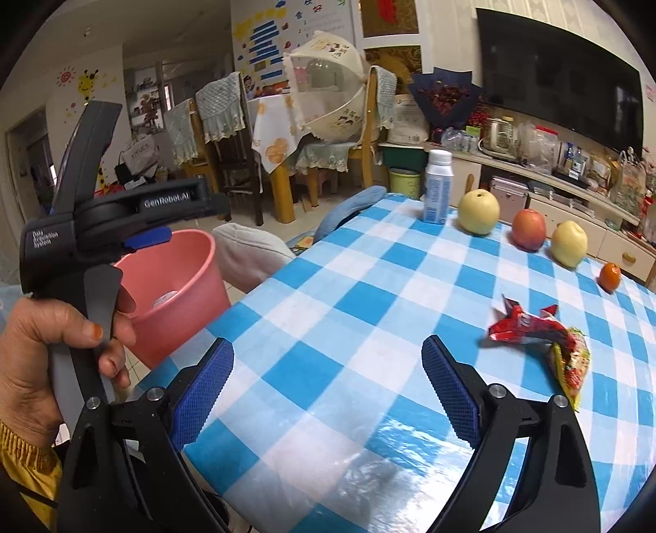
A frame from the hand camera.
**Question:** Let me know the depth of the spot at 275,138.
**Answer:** Maybe 120.1cm.

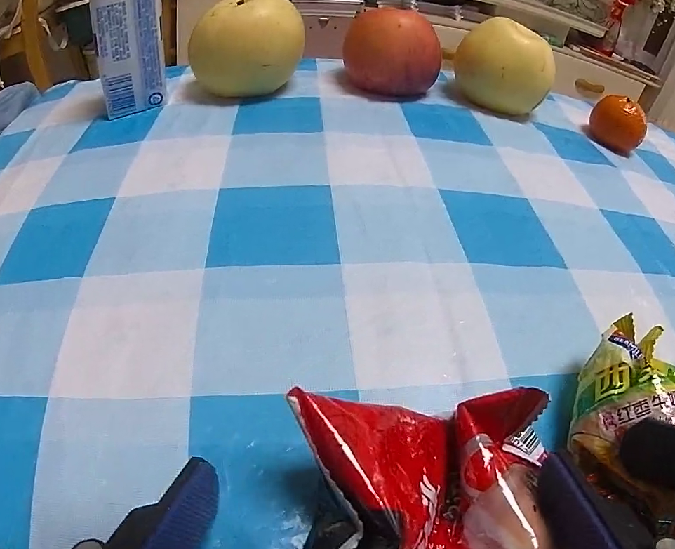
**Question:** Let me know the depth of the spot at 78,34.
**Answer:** Maybe 104.1cm.

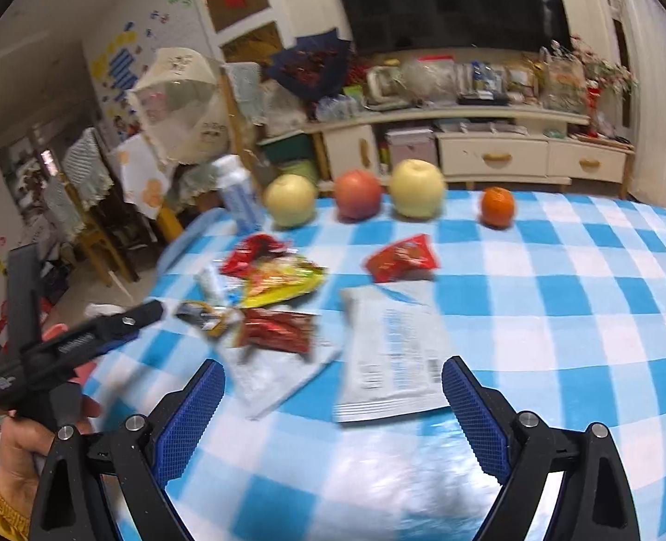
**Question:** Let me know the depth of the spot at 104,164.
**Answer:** Maybe 93.9cm.

